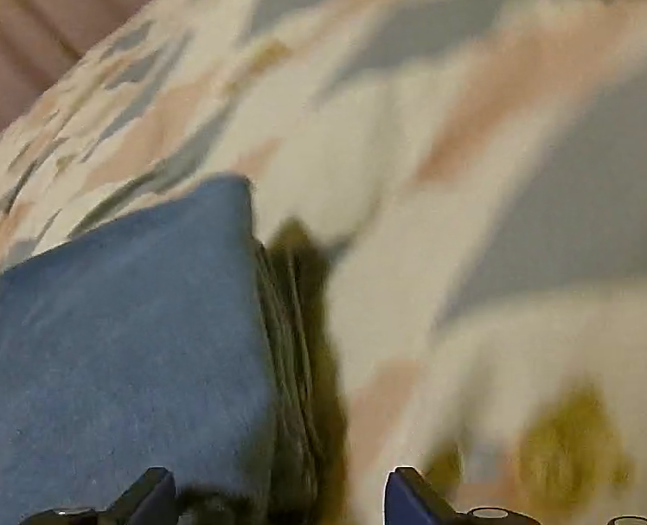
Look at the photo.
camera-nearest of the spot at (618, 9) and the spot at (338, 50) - The spot at (618, 9)
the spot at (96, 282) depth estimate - 33.4 centimeters
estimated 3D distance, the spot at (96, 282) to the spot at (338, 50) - 27.1 centimeters
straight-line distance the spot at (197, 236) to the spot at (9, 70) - 186.4 centimeters
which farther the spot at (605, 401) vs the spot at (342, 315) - The spot at (342, 315)
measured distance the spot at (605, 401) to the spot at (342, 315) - 12.8 centimeters
